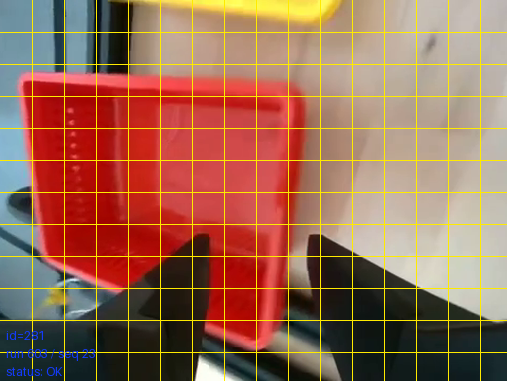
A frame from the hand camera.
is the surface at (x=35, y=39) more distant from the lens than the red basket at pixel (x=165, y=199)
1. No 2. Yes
2
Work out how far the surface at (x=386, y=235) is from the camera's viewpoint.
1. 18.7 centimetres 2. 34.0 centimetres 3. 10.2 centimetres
1
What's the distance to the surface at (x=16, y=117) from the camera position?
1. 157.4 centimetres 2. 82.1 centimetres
1
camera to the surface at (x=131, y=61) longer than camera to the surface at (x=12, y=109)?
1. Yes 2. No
2
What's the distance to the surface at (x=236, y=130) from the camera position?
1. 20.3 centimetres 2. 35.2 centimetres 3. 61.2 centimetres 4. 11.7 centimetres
1
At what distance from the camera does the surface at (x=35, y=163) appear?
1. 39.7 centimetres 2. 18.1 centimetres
2
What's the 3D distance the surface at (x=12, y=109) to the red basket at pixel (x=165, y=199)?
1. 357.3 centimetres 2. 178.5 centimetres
2
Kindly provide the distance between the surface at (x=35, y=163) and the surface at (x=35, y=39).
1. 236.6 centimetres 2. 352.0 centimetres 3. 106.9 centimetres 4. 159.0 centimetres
4
